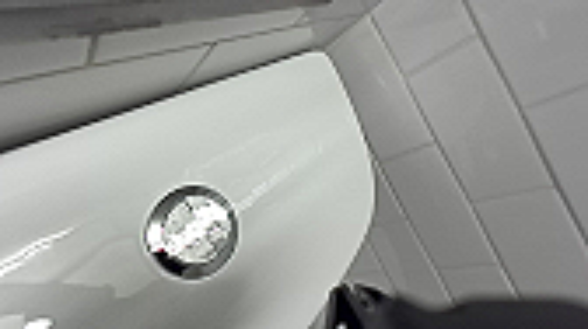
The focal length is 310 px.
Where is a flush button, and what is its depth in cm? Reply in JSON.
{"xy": [190, 232], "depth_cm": 19.9}
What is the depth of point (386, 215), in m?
0.42
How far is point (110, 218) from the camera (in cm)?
17.4
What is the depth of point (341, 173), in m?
0.30
